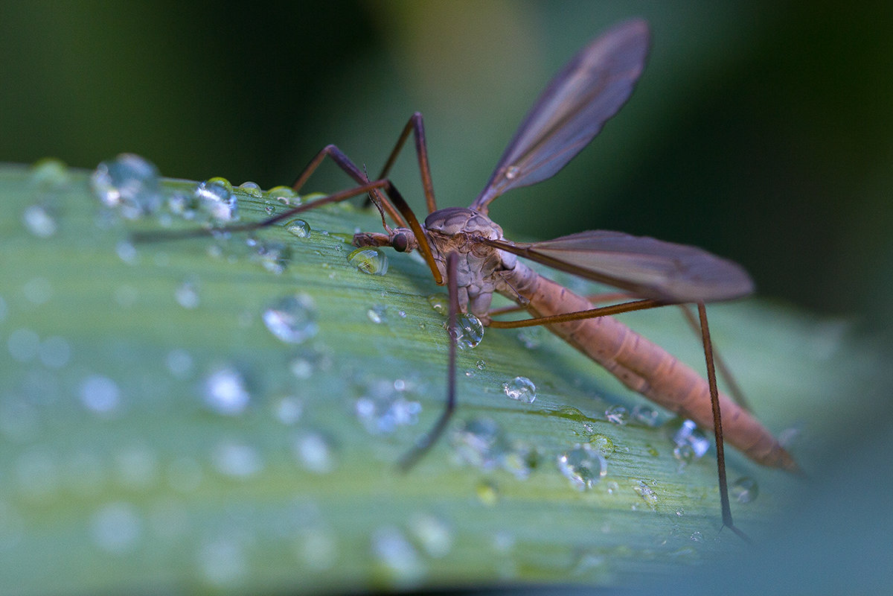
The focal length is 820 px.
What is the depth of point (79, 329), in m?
0.021
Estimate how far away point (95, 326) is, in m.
0.021
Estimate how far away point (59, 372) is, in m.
0.020
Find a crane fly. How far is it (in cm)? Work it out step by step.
Pixel: (584, 252)
Edge pixels: (410, 118), (794, 462)
Span in the image = √((794 - 410)² + (462 - 118)²) = 516 px
Real span ≈ 2.3 cm
Depth = focal length · real span / span in the image = 820 · 2.3 / 516 = 3.7 cm
